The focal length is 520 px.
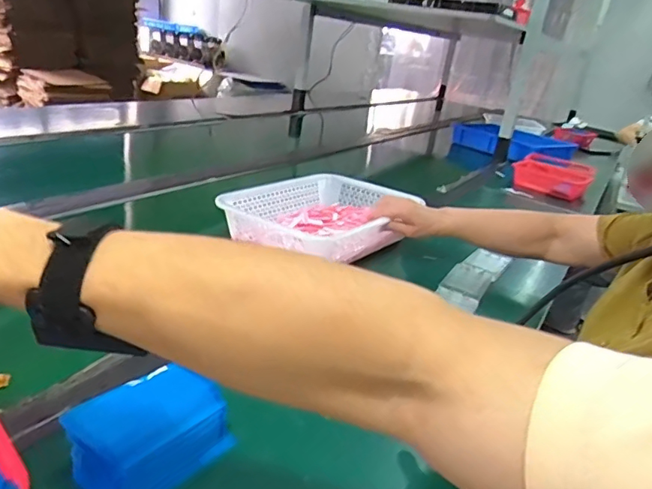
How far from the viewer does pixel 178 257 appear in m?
0.26

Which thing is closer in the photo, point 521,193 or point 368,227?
point 368,227

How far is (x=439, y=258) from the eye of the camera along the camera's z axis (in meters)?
1.02

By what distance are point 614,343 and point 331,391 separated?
66.6 centimetres

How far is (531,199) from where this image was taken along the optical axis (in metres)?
1.80

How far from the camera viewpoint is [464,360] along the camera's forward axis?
226 millimetres

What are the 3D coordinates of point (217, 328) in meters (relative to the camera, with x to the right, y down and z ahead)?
(-0.052, 0.040, 0.249)

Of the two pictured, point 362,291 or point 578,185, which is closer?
point 362,291

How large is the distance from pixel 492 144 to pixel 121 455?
243.2cm

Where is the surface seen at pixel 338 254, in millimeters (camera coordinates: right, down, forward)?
(21, 17, 872)

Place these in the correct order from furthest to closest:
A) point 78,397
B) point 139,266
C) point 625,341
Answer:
1. point 625,341
2. point 78,397
3. point 139,266

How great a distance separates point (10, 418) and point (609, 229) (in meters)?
0.90

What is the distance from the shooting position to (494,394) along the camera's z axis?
0.705 feet

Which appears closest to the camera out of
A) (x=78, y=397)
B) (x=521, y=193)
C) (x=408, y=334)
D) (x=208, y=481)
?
(x=408, y=334)

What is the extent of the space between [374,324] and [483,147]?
254.2cm

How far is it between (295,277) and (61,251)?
122mm

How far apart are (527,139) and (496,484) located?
242.1 cm

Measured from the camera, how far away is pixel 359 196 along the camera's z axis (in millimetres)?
1194

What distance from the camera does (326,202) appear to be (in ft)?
3.94

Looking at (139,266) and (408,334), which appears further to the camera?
(139,266)

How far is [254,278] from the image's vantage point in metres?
0.25

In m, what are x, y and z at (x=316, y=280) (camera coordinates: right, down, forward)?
(-0.005, 0.017, 0.243)

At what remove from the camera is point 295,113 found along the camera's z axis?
9.474 feet
